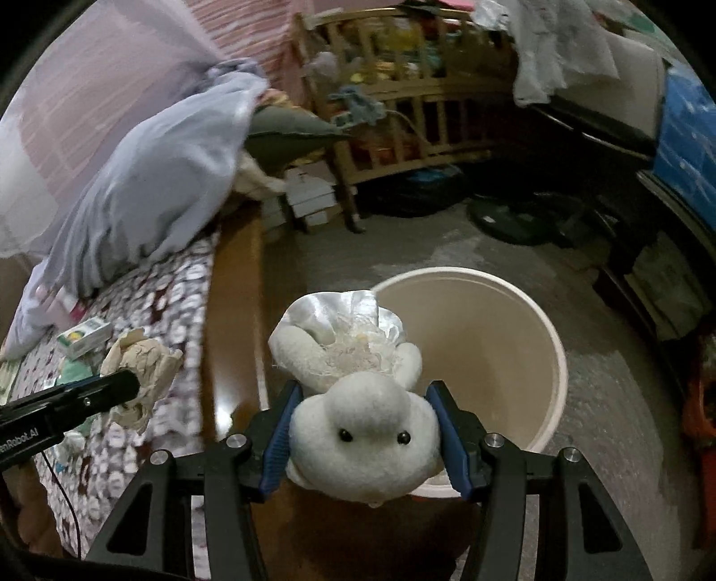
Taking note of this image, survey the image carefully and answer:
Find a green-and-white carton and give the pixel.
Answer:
[86,337]

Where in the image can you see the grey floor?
(627, 403)

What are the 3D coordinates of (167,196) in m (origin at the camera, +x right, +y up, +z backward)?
(-0.256, 0.160, -0.275)

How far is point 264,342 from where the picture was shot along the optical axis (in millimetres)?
230

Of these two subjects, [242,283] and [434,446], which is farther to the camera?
[242,283]

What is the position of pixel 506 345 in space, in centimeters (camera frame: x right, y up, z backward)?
(20.4, -4.0, -34.6)

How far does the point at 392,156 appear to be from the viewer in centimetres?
84.8

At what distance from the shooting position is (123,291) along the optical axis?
379 mm

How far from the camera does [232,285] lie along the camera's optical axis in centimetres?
28.1

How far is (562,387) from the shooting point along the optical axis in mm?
213

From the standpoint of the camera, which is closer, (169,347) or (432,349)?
(169,347)

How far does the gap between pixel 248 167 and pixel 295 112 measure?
0.142 metres

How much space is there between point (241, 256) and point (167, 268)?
14.5 cm

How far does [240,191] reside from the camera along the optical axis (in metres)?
0.343

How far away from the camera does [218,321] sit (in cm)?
25.1

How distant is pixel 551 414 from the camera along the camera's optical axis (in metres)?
0.206

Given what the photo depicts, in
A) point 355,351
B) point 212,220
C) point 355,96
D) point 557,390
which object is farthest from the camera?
point 355,96

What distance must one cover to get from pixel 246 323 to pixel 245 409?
3.36 inches

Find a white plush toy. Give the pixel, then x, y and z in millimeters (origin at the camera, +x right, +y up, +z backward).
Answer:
[359,403], at (0, -27, -83)

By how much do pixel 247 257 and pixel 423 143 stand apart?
0.812 m
